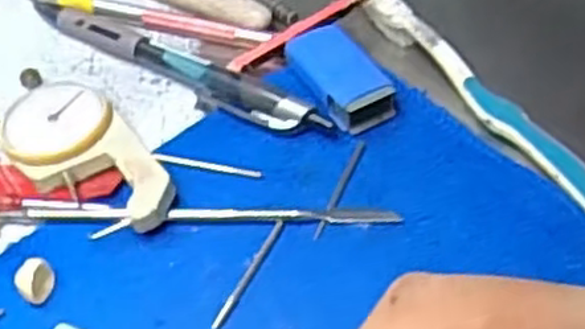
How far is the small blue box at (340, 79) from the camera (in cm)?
31.9
